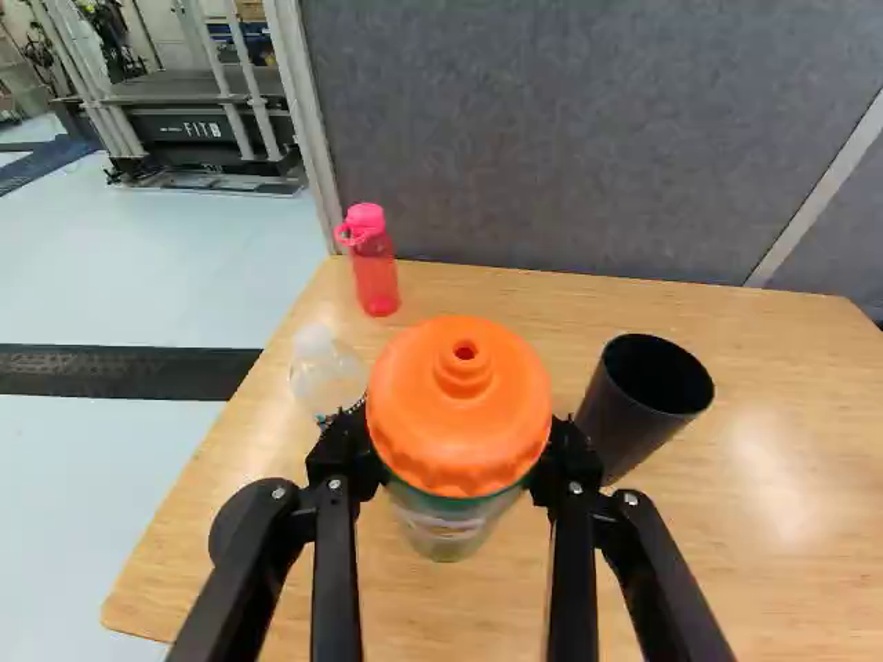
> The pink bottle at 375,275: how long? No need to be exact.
Around 17 cm, longest side.
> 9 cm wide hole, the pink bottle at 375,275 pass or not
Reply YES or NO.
YES
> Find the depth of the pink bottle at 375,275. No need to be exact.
Its depth is about 50 cm.
